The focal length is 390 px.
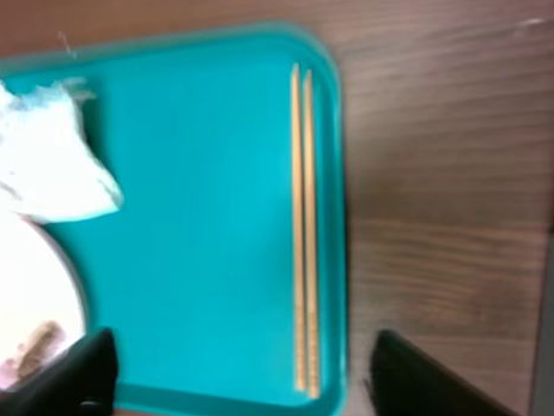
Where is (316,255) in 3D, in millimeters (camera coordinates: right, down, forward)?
(28, 34, 284)

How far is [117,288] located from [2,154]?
14.1 cm

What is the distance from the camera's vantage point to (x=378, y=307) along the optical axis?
11.21 inches

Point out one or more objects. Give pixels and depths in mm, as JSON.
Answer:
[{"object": "chopsticks", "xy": [305, 221], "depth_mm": 281}]

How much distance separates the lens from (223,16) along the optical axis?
26.5cm

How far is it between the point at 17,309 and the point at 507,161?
0.423 metres

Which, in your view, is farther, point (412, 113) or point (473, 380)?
point (473, 380)

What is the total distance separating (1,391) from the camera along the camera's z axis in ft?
1.284

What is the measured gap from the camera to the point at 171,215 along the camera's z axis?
0.302 metres

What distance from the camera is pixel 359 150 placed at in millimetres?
265

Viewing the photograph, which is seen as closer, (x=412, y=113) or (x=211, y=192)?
(x=412, y=113)

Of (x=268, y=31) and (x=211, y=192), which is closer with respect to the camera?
(x=268, y=31)

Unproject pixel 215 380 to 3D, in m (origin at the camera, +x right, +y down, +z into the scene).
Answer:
(-0.052, 0.146, 0.325)

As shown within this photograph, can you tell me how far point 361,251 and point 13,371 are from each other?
1.176ft

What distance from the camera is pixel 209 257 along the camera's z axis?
0.991 ft

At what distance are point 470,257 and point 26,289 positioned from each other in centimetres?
37.1

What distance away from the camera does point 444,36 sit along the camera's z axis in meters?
0.241

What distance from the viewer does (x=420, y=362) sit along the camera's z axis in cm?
7.7
